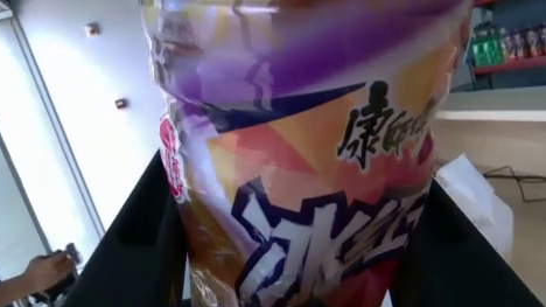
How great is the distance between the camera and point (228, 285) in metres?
0.083

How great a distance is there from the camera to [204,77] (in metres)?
0.061

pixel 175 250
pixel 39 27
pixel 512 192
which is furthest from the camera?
pixel 39 27

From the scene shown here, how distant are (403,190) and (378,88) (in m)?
0.023

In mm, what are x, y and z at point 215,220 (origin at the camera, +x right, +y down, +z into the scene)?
(-12, 13, 74)

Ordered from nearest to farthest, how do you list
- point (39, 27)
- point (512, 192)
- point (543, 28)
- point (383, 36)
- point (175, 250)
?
point (383, 36)
point (175, 250)
point (512, 192)
point (543, 28)
point (39, 27)

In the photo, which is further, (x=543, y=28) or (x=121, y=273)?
(x=543, y=28)

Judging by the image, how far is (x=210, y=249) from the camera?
79 millimetres

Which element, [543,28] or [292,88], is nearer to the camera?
[292,88]

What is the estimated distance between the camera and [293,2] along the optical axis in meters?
0.053

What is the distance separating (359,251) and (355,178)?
1.8cm

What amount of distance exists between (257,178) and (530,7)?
2626 mm

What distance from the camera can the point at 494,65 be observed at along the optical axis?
2104mm

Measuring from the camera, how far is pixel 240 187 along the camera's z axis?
0.068 meters

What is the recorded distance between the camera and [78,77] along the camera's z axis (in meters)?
2.279

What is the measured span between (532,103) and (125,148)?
2.223m

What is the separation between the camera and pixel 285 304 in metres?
0.081

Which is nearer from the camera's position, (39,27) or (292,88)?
(292,88)

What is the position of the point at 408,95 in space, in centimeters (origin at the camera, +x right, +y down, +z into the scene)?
(2.2, -1.0, 6.4)

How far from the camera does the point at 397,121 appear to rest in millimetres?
65

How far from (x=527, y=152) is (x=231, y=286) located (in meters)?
0.872

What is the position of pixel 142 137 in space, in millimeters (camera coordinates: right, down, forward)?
(-842, -102, 2373)

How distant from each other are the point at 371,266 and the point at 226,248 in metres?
0.031
